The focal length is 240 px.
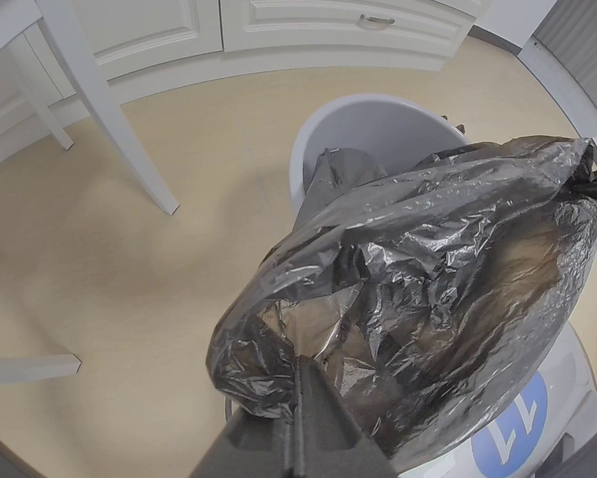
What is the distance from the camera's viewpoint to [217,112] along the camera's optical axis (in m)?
0.484

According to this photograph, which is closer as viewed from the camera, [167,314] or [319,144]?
[319,144]

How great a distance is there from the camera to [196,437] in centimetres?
27.9

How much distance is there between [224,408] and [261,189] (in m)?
0.377

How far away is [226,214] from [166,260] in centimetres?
13.1

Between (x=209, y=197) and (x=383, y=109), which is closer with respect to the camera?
(x=383, y=109)

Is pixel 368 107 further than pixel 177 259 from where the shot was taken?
No

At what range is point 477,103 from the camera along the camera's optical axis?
2.293ft

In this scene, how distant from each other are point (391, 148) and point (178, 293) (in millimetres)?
378

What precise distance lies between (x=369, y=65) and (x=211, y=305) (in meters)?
0.798

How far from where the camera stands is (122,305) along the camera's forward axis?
0.325 metres

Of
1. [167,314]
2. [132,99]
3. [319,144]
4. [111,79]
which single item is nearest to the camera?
[319,144]

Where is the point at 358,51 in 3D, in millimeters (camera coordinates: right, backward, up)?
(179, -563, 546)

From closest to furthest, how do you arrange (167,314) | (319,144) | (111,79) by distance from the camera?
(319,144) < (167,314) < (111,79)

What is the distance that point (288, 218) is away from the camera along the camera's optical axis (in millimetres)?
420

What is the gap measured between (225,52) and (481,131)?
815mm

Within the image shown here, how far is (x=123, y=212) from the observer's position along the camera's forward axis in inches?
14.79

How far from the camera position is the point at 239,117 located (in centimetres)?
48.5

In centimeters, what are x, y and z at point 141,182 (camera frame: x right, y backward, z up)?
(-22.4, -29.1, 8.1)

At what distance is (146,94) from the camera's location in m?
0.468

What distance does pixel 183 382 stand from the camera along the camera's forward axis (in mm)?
306

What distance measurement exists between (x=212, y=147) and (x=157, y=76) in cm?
25.5

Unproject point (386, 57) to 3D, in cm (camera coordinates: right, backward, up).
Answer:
(28.2, -60.4, 57.3)
